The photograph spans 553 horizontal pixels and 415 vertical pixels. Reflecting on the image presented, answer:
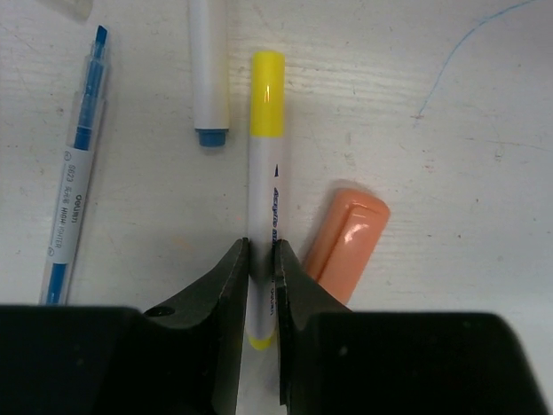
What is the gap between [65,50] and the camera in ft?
0.423

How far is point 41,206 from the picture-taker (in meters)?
0.142

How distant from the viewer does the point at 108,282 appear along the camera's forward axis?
15.2 cm

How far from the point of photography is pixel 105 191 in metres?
0.142

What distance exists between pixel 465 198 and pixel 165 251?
0.133 meters

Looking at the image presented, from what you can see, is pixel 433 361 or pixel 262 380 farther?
pixel 262 380

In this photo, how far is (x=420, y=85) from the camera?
5.48 inches

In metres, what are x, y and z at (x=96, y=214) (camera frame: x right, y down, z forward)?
(-0.075, 0.003, 0.145)

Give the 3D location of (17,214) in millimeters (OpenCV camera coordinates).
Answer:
(-107, 3, 143)

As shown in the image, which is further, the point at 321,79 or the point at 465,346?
the point at 321,79

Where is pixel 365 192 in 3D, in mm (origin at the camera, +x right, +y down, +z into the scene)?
(38, -6, 147)

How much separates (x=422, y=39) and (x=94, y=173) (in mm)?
141

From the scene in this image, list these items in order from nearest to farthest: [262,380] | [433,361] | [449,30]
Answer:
[433,361]
[449,30]
[262,380]

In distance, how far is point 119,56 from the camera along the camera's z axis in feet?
0.428

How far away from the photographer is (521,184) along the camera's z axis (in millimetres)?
152

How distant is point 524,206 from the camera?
0.154 meters

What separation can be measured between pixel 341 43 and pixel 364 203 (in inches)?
2.46

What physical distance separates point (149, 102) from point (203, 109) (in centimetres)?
2.3

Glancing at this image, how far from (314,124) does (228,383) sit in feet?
0.325

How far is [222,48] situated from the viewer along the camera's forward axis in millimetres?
129

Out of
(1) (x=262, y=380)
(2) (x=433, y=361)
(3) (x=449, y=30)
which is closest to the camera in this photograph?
(2) (x=433, y=361)

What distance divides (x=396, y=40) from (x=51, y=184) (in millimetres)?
149

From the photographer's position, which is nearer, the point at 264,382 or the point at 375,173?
the point at 375,173
